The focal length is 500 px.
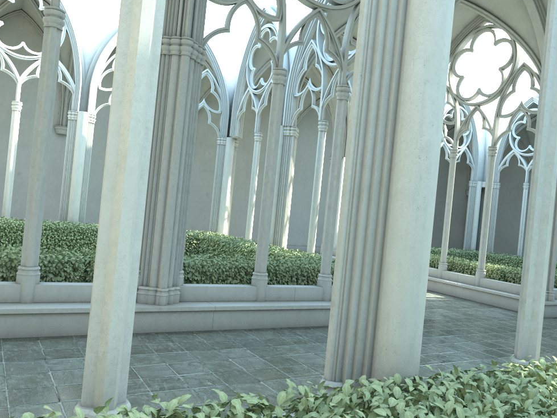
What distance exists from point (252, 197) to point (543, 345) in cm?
872

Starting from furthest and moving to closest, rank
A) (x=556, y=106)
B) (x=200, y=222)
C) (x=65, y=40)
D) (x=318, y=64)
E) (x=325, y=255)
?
(x=200, y=222), (x=65, y=40), (x=318, y=64), (x=325, y=255), (x=556, y=106)

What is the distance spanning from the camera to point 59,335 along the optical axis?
626 centimetres

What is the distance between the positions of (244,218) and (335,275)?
62.2 ft

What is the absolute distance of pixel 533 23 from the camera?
454 inches

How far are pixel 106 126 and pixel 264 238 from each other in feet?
42.8

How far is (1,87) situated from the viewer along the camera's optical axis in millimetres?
17134

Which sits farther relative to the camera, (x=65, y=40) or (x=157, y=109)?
(x=65, y=40)

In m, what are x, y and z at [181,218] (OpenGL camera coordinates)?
(-1.40, -0.13, -7.25)

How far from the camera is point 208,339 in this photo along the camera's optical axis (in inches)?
267

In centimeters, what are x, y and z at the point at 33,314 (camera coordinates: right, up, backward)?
(-295, -127, -610)

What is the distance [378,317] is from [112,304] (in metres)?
1.55

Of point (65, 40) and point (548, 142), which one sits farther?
point (65, 40)

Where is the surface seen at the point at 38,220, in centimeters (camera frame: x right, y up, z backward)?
(-302, -14, -638)

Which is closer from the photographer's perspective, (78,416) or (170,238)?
(78,416)

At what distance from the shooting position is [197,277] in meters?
7.86

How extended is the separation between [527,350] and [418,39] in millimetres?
2663

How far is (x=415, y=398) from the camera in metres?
2.65

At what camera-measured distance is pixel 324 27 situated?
8549mm

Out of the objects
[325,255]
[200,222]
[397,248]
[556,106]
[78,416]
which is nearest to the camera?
[78,416]

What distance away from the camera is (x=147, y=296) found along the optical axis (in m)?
6.96

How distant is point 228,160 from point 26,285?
10699 millimetres

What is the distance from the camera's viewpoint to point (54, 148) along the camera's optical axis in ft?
59.2
